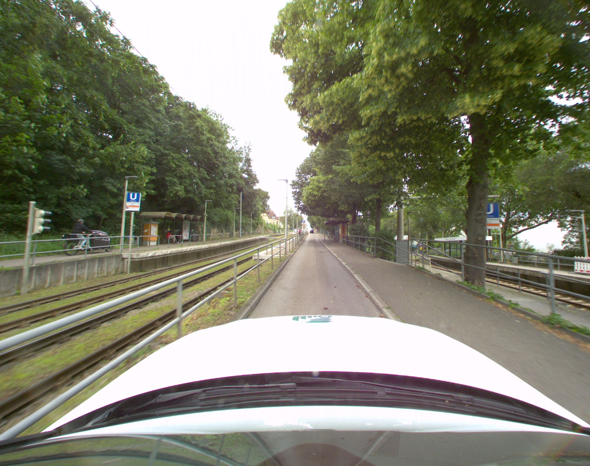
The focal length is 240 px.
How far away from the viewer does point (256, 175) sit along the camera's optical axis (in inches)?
1935

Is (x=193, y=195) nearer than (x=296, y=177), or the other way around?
(x=193, y=195)

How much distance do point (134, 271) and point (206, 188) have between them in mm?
17447

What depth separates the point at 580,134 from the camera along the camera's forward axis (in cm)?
516

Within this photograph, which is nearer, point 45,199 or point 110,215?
point 45,199

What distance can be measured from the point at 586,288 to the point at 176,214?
94.0ft

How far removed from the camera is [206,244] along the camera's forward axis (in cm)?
2454

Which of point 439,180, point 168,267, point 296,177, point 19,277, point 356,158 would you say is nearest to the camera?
point 356,158

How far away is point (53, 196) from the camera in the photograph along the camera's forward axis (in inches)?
560

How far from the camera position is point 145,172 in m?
20.1

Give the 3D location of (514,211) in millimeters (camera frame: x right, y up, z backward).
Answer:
(27966, 2683, -29358)

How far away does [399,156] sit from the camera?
5.84m

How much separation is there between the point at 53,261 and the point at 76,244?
2.73 metres

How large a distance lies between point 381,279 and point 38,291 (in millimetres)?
11804

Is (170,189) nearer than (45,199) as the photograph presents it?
No

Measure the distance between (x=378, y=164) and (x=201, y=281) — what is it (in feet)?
29.9

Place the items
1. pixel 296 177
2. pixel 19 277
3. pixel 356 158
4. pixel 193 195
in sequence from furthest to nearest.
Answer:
pixel 296 177 → pixel 193 195 → pixel 19 277 → pixel 356 158

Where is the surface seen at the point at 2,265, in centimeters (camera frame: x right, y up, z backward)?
(-1072, -115, -972)

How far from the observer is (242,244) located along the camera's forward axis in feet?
113

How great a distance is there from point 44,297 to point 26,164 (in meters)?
8.37

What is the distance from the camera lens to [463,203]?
39.9 meters

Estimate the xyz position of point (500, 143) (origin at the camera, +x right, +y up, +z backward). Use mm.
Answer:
(4568, 1969, -5101)

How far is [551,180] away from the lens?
20.7 meters
